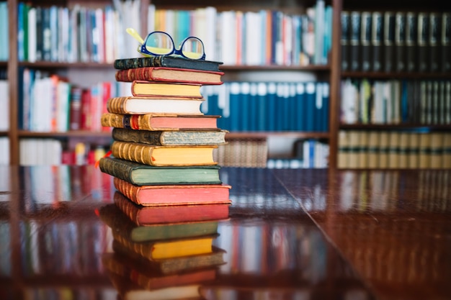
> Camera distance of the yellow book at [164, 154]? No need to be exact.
about 1.3 meters
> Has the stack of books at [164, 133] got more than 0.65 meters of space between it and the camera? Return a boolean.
true
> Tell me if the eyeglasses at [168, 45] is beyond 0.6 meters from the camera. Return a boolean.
true
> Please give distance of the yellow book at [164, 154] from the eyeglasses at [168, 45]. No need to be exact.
about 0.2 meters
